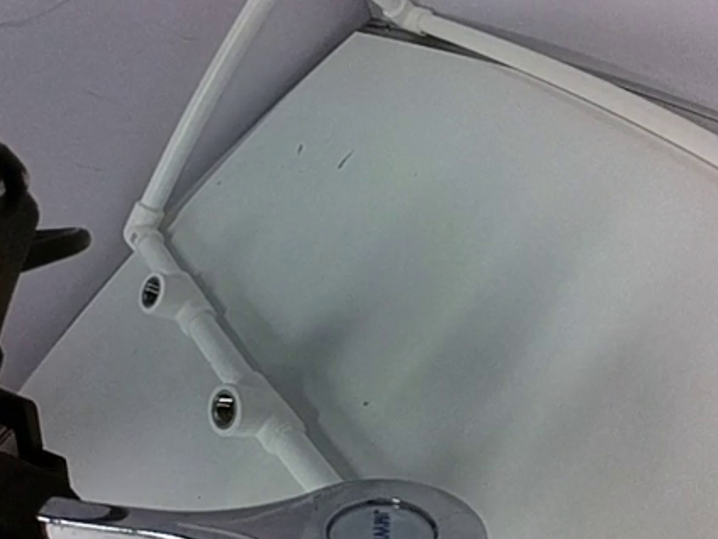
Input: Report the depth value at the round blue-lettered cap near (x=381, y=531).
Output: 79 mm
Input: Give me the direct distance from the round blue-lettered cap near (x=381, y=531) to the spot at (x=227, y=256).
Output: 503 mm
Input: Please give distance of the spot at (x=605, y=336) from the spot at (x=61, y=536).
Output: 382 mm
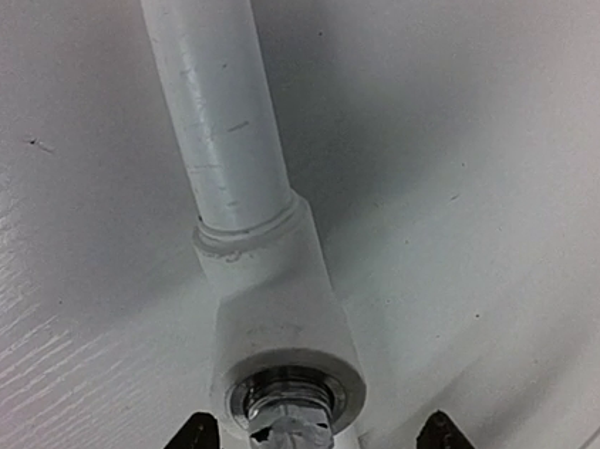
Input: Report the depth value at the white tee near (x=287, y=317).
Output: 118 mm
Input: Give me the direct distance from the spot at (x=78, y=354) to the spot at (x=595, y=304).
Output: 329 mm
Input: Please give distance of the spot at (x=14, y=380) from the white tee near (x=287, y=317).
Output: 93 mm
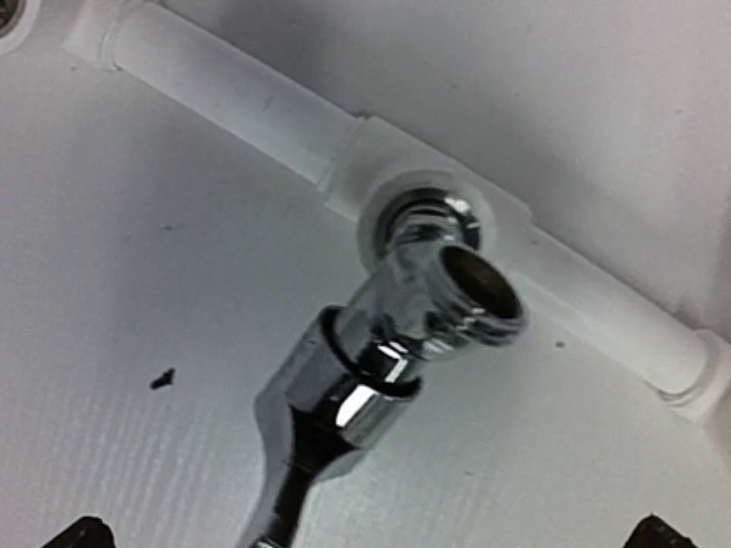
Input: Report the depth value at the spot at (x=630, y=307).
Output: 191 mm
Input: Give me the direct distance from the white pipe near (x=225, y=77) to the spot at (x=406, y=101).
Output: 67 mm
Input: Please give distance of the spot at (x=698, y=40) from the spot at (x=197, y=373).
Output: 248 mm
